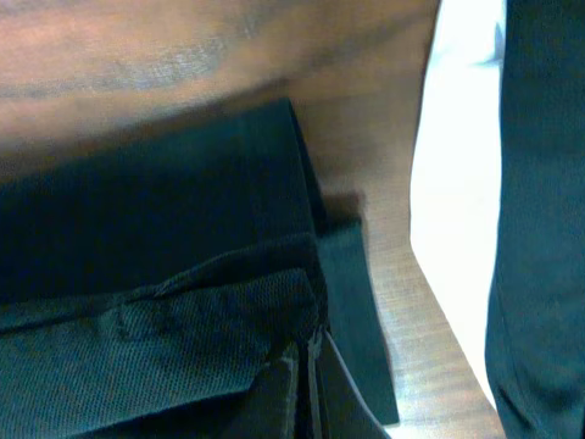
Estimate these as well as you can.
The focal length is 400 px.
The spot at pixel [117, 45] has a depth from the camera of 0.147 metres.
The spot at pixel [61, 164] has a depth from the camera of 0.160 metres.
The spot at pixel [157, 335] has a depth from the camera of 0.124 metres.
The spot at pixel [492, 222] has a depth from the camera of 0.158 metres.
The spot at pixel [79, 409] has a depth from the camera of 0.123 metres.
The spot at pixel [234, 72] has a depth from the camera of 0.150 metres.
